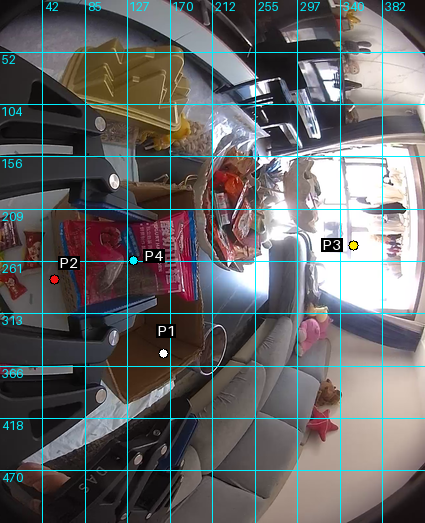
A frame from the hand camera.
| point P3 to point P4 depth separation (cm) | 300.0 |
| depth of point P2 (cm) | 23.4 |
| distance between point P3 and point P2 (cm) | 425.2 |
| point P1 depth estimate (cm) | 27.2 |
